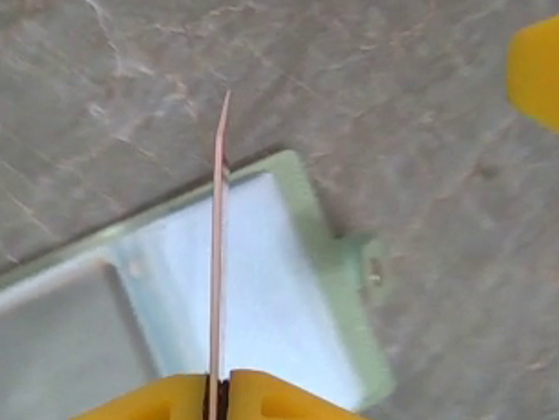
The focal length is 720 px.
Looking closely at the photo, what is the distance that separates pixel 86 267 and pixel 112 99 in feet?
0.20

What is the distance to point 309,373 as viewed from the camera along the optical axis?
0.28m

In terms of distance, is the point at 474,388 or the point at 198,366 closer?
the point at 198,366

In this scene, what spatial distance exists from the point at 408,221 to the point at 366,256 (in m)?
0.03

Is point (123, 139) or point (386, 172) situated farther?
point (386, 172)

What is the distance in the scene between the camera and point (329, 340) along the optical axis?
28.4 centimetres

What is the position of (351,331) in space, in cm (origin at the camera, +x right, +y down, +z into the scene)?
(2.7, 4.7, 29.1)

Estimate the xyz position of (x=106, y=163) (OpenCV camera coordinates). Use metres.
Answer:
(-0.061, -0.017, 0.251)

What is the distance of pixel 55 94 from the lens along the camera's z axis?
243 millimetres

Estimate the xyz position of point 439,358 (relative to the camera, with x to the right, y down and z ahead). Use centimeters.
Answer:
(6.6, 6.2, 31.7)

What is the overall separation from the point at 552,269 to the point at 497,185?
0.161 ft

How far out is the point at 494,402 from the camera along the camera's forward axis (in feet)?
1.08

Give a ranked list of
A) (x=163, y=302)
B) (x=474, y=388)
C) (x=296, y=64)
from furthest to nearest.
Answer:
(x=474, y=388)
(x=296, y=64)
(x=163, y=302)

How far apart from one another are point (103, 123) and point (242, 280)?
76 mm

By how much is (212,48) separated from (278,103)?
0.115 ft

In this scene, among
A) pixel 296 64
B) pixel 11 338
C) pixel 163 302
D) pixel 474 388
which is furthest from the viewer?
pixel 474 388

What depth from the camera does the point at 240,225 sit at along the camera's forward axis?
0.879 feet

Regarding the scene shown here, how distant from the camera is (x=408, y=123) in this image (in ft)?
1.06

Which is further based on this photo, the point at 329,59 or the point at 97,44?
the point at 329,59

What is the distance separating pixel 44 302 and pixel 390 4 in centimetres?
19.9

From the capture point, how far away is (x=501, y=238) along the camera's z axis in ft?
1.12

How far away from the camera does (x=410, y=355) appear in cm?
30.9

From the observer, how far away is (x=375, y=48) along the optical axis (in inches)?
12.47
